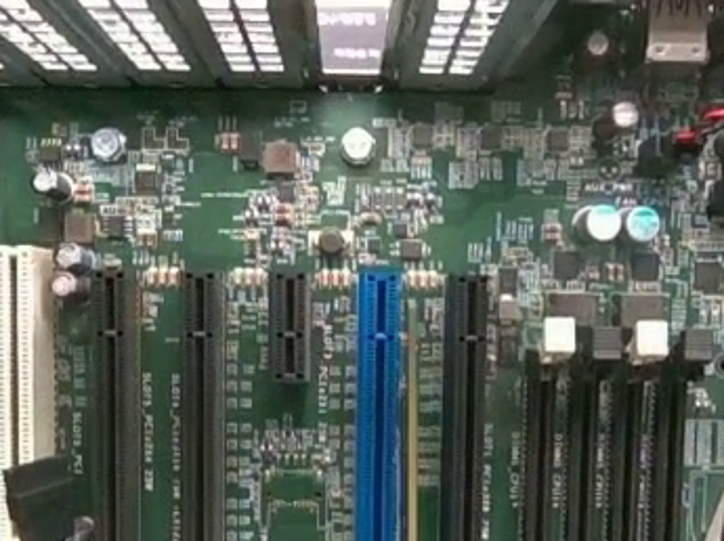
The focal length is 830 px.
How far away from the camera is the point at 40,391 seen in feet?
0.61

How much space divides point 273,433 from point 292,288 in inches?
1.40

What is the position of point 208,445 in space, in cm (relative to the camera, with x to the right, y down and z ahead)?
(-3.5, 4.0, 18.4)

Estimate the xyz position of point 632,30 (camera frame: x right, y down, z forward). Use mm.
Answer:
(60, -53, 190)

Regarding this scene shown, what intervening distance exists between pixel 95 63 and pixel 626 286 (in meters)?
0.13

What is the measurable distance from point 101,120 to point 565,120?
0.11 metres

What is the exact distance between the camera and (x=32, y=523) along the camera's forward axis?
17.0 cm

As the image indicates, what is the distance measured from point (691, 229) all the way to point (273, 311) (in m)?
0.10

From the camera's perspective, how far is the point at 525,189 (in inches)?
7.81

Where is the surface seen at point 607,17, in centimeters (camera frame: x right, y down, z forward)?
(5.4, -5.5, 18.8)

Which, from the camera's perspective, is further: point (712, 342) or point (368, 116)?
point (368, 116)

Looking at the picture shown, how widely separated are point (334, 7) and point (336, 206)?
56mm

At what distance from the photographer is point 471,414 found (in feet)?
0.61

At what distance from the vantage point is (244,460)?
0.638 feet

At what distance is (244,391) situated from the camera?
0.20 metres

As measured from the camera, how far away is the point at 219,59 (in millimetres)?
176

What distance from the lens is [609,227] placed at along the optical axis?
0.625 ft

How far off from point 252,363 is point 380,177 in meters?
0.05

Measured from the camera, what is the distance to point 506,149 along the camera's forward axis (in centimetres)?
19.9
